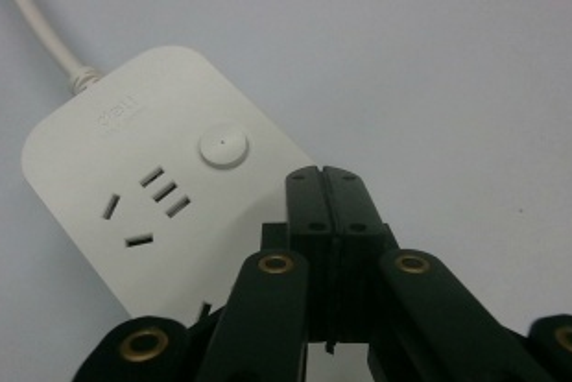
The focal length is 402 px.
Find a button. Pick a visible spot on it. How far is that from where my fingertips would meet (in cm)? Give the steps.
Where the fingertips would meet: pixel (329, 229), depth ≈ 11.2 cm
Button: pixel (223, 146), depth ≈ 11.9 cm
Ahead = object depth - fingertip depth = 11.9 - 11.2 = 0.7 cm
Right of the fingertips ≈ -3.0 cm
Down from the fingertips ≈ -2.4 cm
Total distance = sqrt(ahead^2 + right^2 + down^2) = sqrt(0.7^2 + (-3.0)^2 + (-2.4)^2) = 3.9 cm
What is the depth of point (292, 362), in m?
0.055
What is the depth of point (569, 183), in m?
0.154
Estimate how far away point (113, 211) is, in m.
0.114
